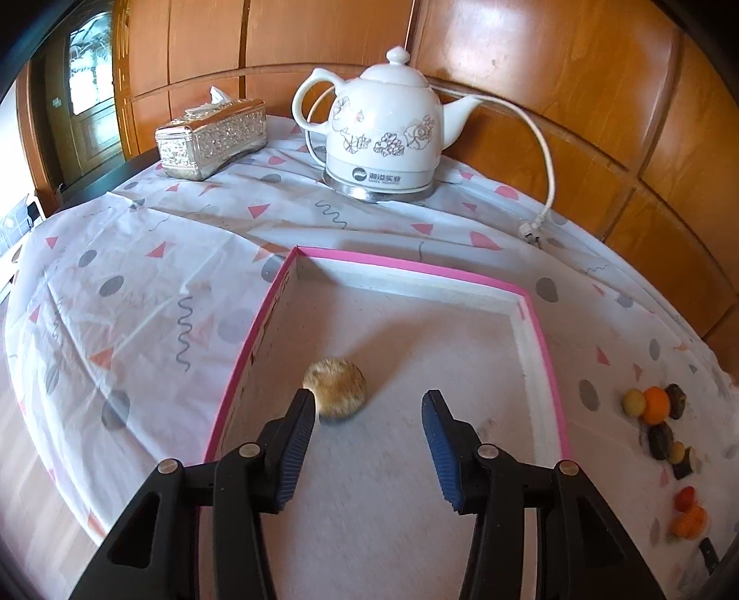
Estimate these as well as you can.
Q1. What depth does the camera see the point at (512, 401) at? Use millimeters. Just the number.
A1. 168

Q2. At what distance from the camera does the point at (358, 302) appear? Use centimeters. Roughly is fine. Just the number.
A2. 21

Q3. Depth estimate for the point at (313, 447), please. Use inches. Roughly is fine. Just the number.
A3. 5

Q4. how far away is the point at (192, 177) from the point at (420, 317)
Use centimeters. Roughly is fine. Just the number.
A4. 38

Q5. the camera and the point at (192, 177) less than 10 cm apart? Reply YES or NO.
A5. NO.

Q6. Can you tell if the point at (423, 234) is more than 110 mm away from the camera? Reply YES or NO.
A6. YES.

